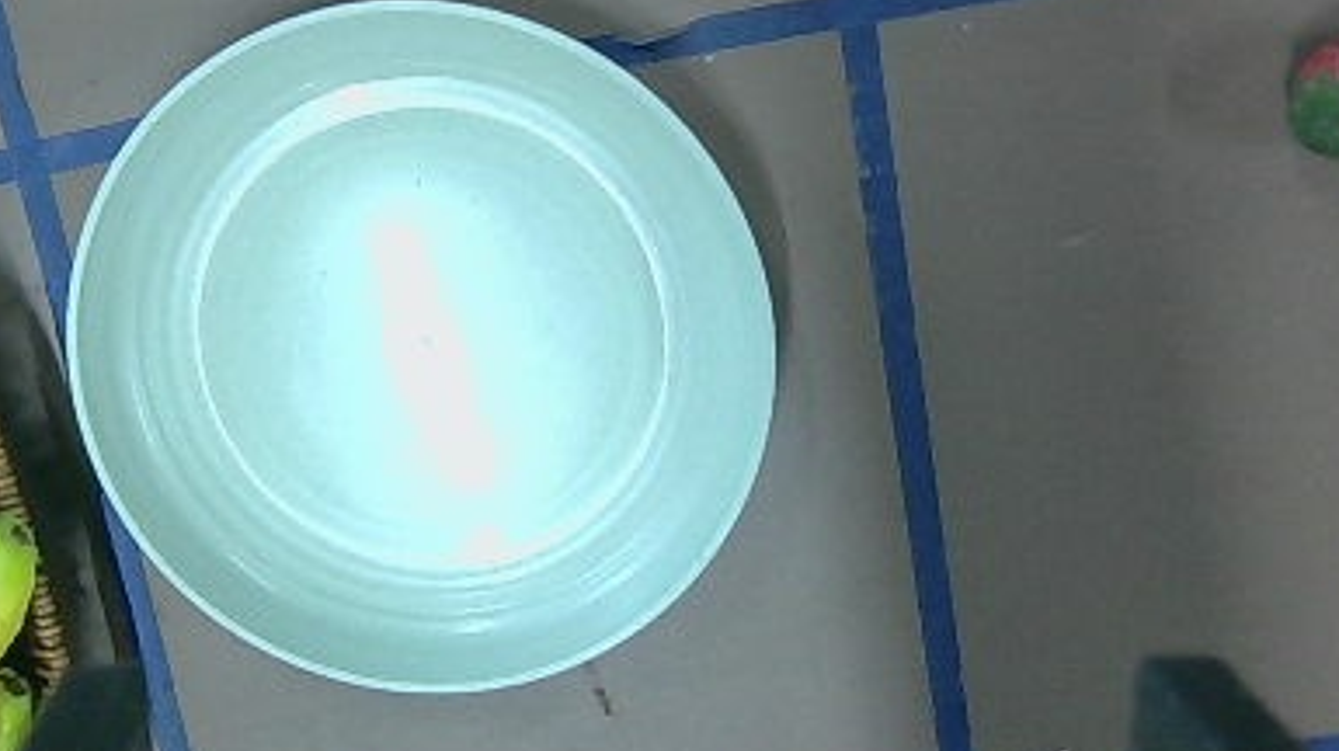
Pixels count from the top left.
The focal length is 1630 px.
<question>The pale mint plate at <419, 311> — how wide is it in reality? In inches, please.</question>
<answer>About 7.7 inches, judging by the image.</answer>
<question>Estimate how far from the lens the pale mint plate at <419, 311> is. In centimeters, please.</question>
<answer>The depth is 46.1 centimeters.</answer>
